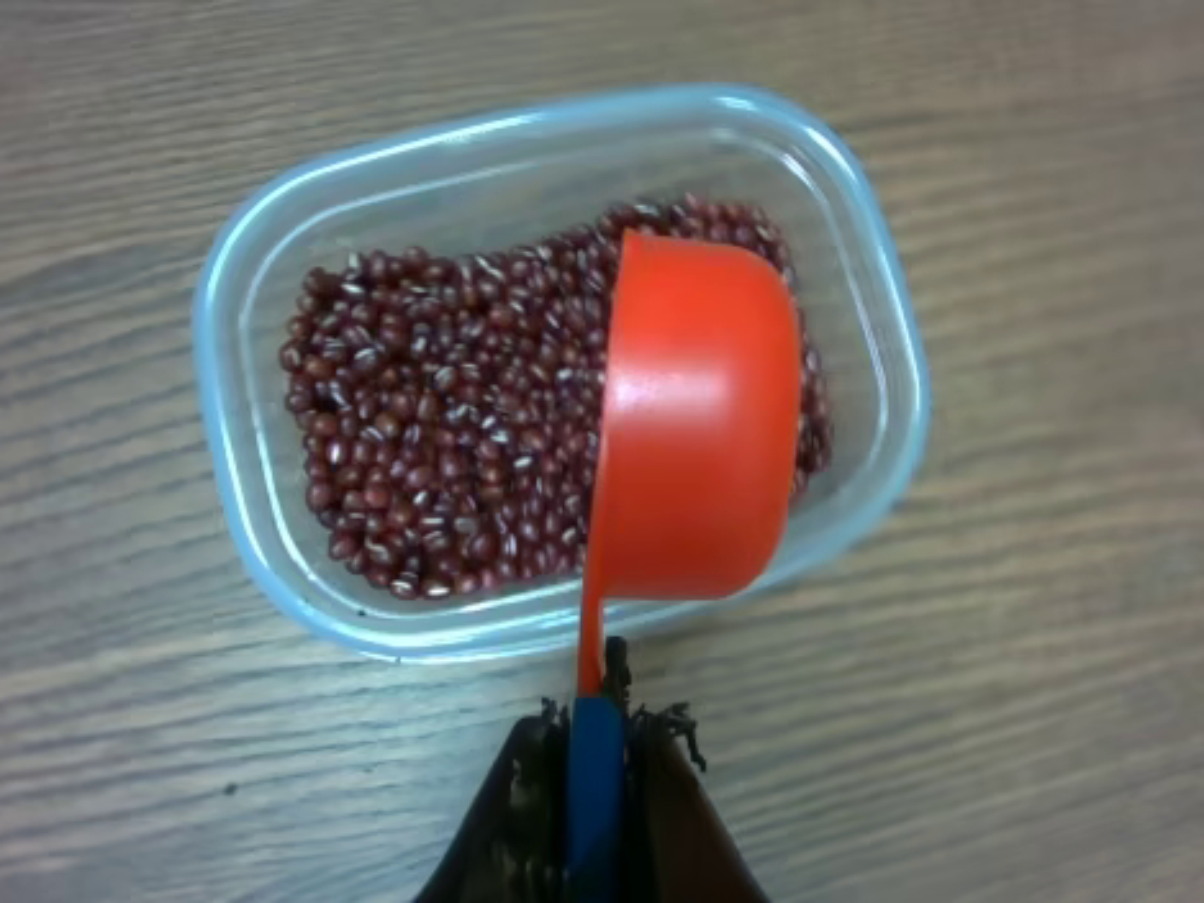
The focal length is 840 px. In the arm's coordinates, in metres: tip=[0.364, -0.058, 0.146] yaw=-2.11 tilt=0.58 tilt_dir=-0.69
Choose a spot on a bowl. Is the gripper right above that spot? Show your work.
Bowl: at (473, 183)
Where the gripper would land: (565, 649)
Gap right in the image ≈ -0.026 m
Gap up in the image ≈ 0.112 m
Image right, in the arm's axes = (cos(yaw), sin(yaw)) = (cos(-2.11), sin(-2.11)) = (-0.513, -0.858)
Image up, in the arm's axes = (-sin(yaw), cos(yaw)) = (0.858, -0.513)
Move = gap right × image right + gap up × image up = -0.026 × (-0.513, -0.858) + 0.112 × (0.858, -0.513) = (0.109, -0.035) m
Goal = tip + move = (0.364, -0.058) + (0.109, -0.035) = (0.473, -0.093) m
Distance to move = √(0.109² + (-0.035)²) = 0.114 m
Lined up (within 0.02 m)? 0.114 ≥ 0.02, so no
